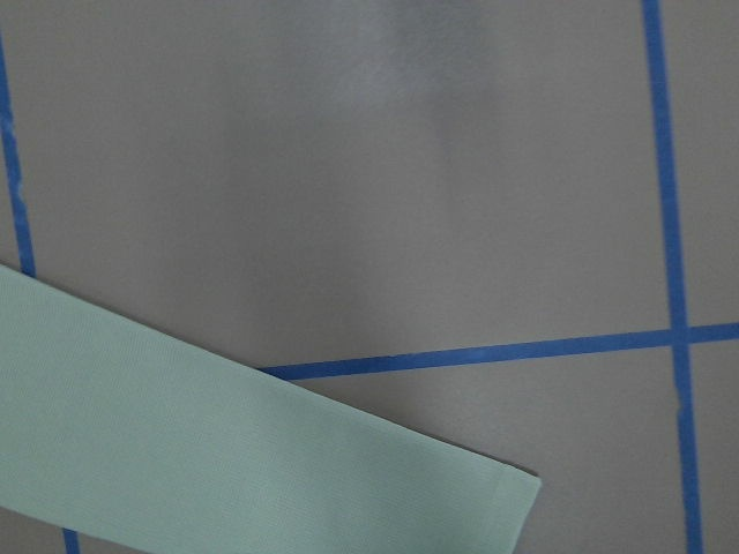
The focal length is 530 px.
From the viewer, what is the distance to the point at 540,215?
309mm

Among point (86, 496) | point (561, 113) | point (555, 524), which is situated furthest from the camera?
point (86, 496)

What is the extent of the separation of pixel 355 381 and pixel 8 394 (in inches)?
8.99

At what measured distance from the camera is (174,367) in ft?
1.101

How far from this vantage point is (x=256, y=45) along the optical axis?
314 millimetres

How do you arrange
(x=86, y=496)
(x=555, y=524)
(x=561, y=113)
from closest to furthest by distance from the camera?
(x=561, y=113)
(x=555, y=524)
(x=86, y=496)

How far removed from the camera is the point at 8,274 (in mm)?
340

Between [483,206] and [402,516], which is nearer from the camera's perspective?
[483,206]

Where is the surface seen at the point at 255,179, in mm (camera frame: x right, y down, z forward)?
(-69, -58, 321)

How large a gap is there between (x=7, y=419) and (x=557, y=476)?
354 millimetres

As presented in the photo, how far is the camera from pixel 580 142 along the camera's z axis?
0.304 meters

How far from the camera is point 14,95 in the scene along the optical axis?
0.330 meters

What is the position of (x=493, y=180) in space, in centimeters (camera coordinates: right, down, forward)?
(7.1, -5.5, 31.0)

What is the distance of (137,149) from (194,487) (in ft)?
0.708

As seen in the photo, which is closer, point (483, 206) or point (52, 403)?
point (483, 206)

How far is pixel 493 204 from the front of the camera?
1.021ft

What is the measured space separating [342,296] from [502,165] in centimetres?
12.1

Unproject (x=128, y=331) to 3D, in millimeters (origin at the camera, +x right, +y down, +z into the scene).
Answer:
(-152, 36, 336)

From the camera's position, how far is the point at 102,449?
13.59 inches

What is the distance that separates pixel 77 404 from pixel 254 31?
0.848 feet

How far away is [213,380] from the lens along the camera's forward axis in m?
0.334

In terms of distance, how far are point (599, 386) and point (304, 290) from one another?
0.607 ft
